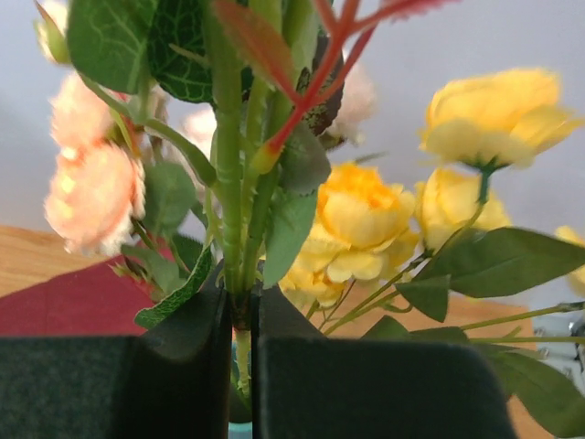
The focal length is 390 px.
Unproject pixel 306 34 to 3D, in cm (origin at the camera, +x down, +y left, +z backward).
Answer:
(-3.6, -0.3, -7.7)

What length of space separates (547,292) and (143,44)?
611 millimetres

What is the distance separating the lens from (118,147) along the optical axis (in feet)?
0.675

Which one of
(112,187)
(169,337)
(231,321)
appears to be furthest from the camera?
(112,187)

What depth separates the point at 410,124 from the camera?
420mm

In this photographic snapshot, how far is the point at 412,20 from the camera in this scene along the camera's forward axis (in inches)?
13.62

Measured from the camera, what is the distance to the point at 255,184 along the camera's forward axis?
0.093 metres

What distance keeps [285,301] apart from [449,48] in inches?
13.30

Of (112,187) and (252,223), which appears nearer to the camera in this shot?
(252,223)

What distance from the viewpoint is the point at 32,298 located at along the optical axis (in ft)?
2.074

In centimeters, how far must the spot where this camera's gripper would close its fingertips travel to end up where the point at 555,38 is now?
33.8

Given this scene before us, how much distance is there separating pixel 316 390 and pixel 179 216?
0.203 m

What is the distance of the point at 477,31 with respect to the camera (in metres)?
0.342

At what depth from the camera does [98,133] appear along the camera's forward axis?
20.6 centimetres

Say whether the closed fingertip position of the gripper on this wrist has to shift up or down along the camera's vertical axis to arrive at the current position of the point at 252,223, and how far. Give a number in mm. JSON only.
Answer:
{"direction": "up", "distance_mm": 18}

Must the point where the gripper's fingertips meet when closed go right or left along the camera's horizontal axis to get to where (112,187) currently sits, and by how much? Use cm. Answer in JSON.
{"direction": "left", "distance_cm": 7.5}

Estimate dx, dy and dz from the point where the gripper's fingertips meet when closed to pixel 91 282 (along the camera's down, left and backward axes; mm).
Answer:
(89, 327, -500)

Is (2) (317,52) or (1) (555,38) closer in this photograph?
(2) (317,52)

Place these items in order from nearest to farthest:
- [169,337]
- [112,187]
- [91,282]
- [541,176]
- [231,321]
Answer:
[169,337] < [231,321] < [112,187] < [541,176] < [91,282]

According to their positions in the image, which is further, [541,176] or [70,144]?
[541,176]

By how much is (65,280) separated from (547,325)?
29.62 inches

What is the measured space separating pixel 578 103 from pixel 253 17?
1.299ft

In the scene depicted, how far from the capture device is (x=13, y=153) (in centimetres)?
59.6

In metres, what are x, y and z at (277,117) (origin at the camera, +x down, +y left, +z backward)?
(-0.022, 0.003, -0.083)

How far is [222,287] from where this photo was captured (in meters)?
0.109

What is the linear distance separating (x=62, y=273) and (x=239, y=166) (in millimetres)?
710

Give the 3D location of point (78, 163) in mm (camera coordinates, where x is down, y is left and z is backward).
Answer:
(-30, 115, -201)
